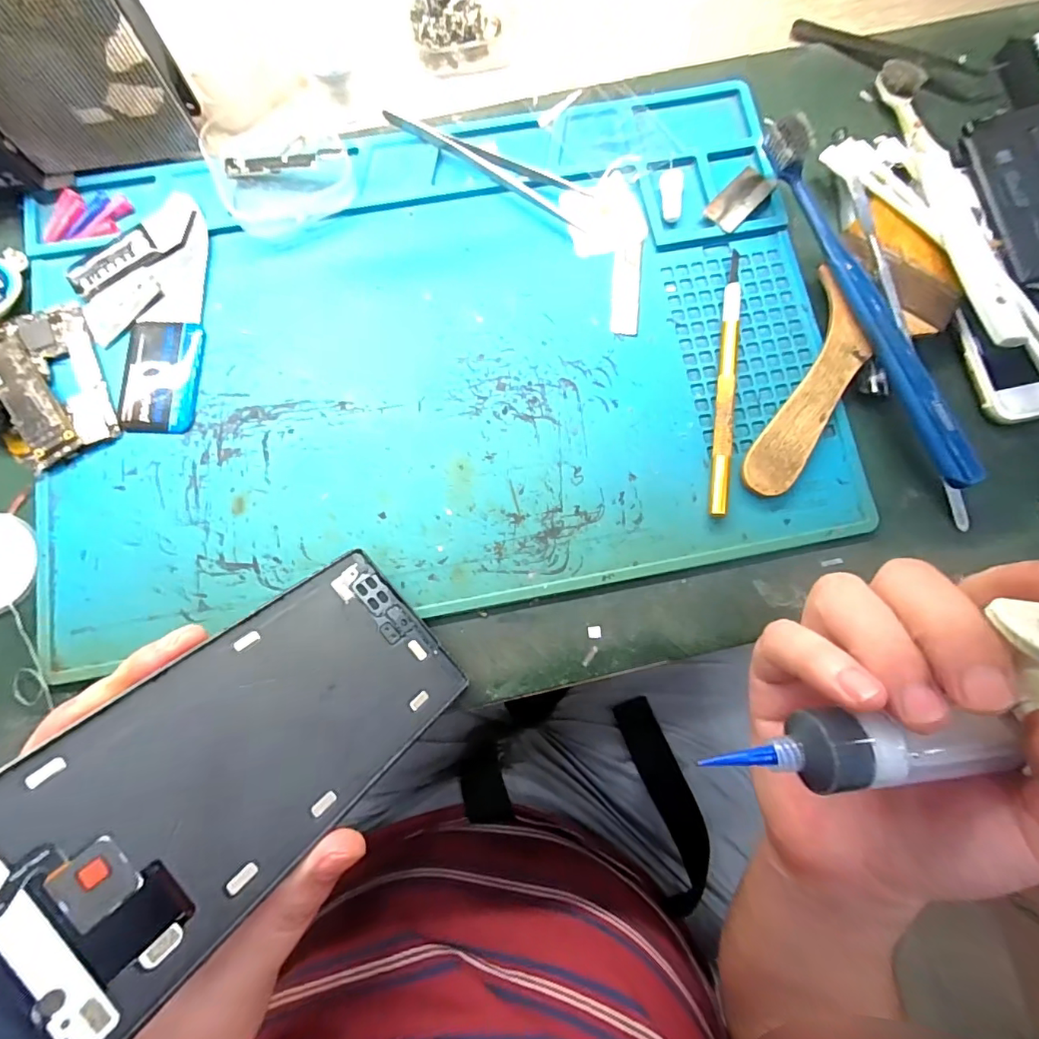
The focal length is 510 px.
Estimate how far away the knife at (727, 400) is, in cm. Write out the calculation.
Edge pixels: (734, 252), (718, 516)
True size across the view ≈ 12.7 cm
Apparent size = √((734 - 718)² + (516 - 252)²) = 264 px
Distance from the camera = focal length · true size / apparent size = 510 · 12.7 / 264 = 24.5 cm
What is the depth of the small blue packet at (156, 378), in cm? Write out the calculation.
Edge pixels: (169, 322), (153, 433)
True size across the view ≈ 5.3 cm
Apparent size = √((169 - 153)² + (433 - 322)²) = 112 px
Distance from the camera = focal length · true size / apparent size = 510 · 5.3 / 112 = 24.1 cm
